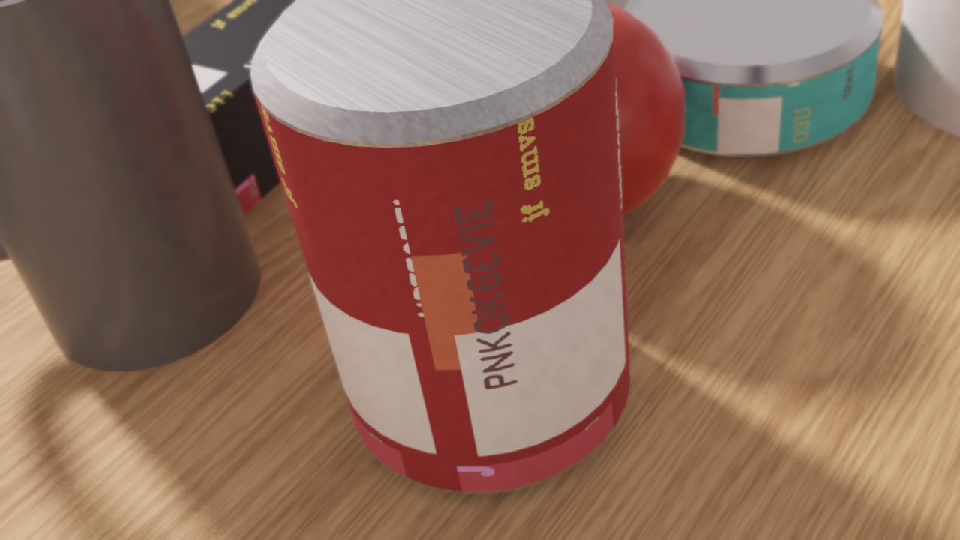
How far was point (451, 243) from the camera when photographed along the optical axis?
0.206 meters

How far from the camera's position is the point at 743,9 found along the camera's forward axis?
0.353m

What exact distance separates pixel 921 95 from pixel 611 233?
0.174 m

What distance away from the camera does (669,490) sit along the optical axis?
25.6 cm

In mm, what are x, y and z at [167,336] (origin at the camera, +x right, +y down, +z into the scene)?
(-89, 19, 305)

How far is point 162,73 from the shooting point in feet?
0.889

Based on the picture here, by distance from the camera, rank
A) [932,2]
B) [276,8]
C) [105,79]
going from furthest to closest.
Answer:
[276,8]
[932,2]
[105,79]

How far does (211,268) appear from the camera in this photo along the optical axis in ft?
0.999

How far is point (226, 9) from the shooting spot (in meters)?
0.386

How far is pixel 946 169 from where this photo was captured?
0.333 meters

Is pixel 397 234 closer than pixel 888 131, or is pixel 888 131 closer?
pixel 397 234

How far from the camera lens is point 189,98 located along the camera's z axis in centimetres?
28.4

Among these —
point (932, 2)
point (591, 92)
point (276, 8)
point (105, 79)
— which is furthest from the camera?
point (276, 8)

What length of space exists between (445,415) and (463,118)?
0.077 meters

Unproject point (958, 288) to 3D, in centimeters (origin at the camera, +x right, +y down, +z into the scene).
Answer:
(13.1, 0.5, 29.4)

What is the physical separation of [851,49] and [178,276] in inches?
8.36

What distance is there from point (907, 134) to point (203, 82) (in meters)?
0.229

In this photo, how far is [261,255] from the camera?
34.4 cm

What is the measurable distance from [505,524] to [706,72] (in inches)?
6.19

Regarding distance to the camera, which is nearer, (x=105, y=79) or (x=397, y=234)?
(x=397, y=234)

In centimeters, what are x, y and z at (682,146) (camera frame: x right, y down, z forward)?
(6.7, -4.0, 35.2)

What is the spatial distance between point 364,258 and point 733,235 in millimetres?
147
